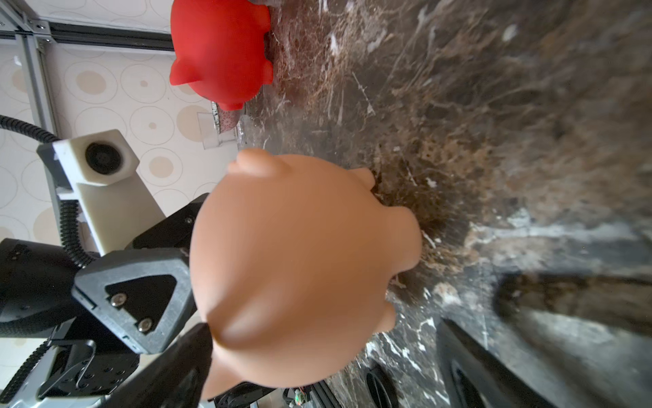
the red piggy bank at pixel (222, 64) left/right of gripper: left
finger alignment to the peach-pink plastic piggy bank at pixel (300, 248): 1.1 cm left, then 3.2 cm up
